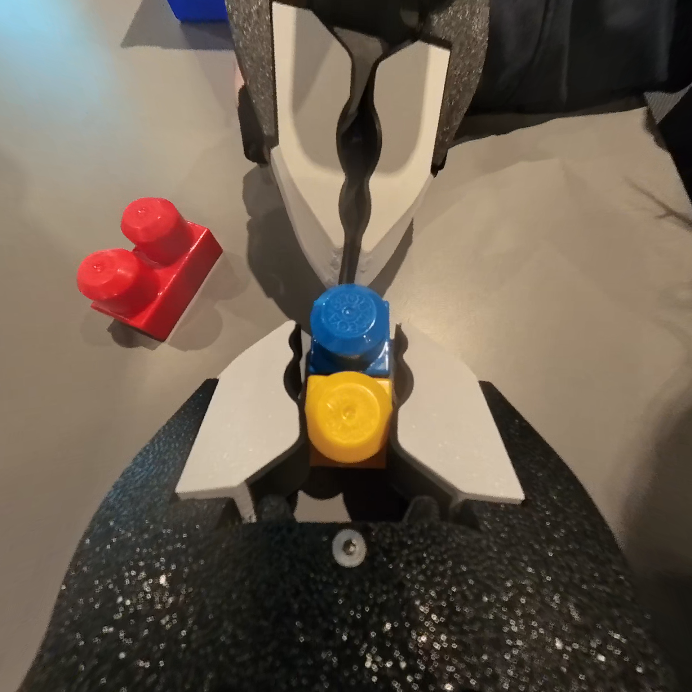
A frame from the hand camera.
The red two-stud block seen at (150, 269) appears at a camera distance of 14.2 centimetres.
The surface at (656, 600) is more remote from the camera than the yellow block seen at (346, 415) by 3.0 centimetres.
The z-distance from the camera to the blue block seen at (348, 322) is 9.6 centimetres.
